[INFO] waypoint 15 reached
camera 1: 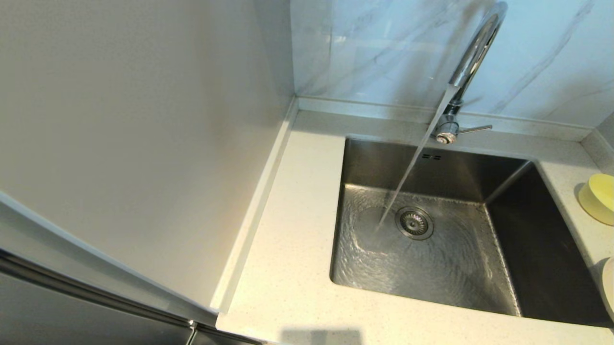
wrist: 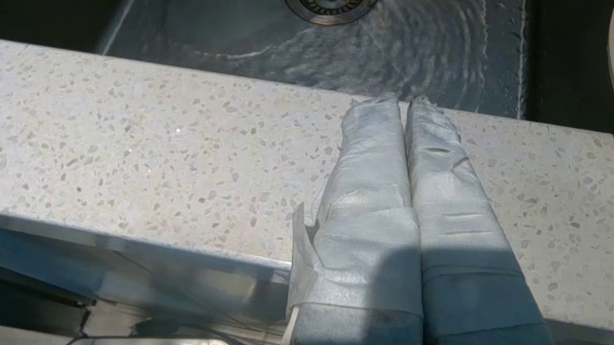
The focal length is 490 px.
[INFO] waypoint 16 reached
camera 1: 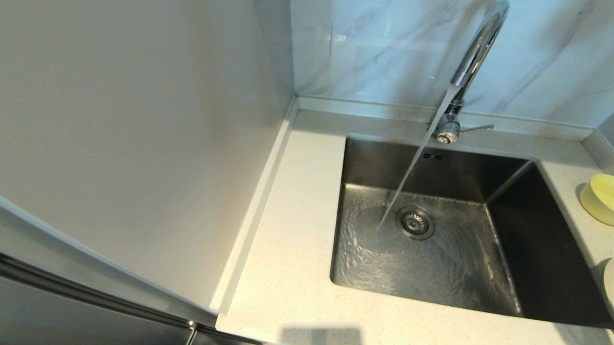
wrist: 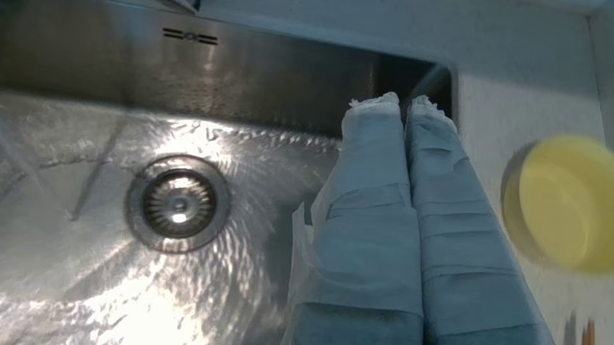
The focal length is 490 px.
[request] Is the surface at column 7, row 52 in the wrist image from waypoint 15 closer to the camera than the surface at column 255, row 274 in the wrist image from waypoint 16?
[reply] yes
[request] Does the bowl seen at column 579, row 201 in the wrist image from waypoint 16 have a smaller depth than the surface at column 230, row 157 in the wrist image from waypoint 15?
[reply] no
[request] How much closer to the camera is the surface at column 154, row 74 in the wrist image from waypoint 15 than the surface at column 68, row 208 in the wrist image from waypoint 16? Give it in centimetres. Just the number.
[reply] 30.6
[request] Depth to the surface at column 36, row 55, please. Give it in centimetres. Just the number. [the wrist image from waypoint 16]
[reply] 53.0
